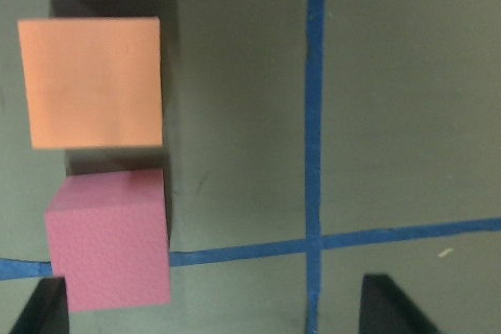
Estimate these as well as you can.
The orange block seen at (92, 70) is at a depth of 21.7 cm.
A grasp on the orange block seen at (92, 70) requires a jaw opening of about 6.0 cm.
